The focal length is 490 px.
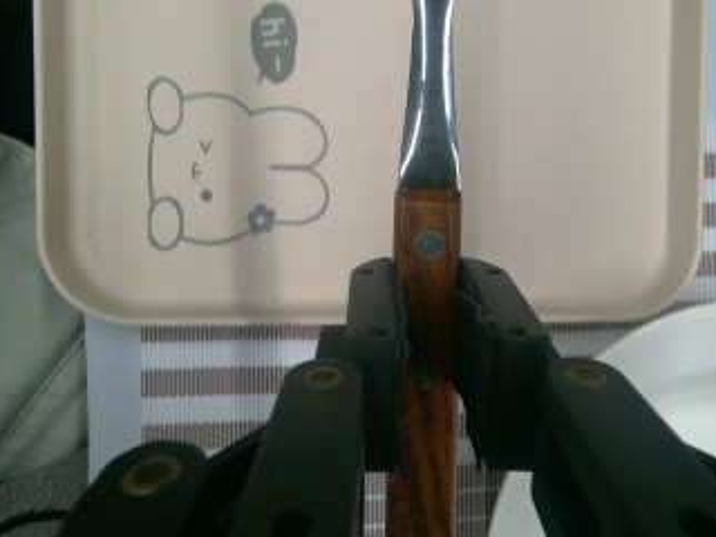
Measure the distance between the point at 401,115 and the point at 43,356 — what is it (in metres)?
0.221

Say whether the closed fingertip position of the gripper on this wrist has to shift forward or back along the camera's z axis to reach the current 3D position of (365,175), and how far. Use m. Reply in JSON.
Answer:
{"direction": "forward", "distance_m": 0.093}

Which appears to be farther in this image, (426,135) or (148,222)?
(148,222)

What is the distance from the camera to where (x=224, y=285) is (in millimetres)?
202

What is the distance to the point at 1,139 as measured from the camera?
0.759 feet

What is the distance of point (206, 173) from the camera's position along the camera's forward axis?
20.1 centimetres

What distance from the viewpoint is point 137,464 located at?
6.1 centimetres

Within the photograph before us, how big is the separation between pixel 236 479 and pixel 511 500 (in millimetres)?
147

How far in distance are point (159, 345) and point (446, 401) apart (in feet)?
0.487

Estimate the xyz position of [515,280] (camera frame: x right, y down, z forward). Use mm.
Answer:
(69, 5, 210)

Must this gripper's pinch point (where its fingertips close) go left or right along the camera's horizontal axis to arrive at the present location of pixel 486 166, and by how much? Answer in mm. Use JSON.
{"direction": "right", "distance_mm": 42}

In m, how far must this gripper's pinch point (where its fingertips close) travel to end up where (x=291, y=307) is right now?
0.102

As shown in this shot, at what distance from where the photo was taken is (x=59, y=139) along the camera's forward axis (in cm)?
19.4

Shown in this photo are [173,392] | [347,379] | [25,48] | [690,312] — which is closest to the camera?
[347,379]

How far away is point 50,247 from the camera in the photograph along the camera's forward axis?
19.3 cm

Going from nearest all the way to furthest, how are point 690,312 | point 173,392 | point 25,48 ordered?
point 690,312, point 173,392, point 25,48

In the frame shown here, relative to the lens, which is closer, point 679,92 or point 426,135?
point 426,135

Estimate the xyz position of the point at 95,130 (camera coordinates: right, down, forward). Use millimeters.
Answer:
(-105, -55, 198)

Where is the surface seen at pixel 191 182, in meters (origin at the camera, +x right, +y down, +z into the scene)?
(-0.067, -0.035, 0.201)

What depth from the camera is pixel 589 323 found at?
0.702 feet

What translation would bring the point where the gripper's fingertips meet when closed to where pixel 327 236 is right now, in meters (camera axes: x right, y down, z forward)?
(-0.027, -0.022, 0.093)

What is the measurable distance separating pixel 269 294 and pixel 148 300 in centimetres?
4.9

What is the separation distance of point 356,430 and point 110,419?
0.584 ft

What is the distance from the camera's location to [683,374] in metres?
0.187

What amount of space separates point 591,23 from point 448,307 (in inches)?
7.43

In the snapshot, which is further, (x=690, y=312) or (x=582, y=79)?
(x=582, y=79)

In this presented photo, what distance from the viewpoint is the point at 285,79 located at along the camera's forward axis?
20.2cm
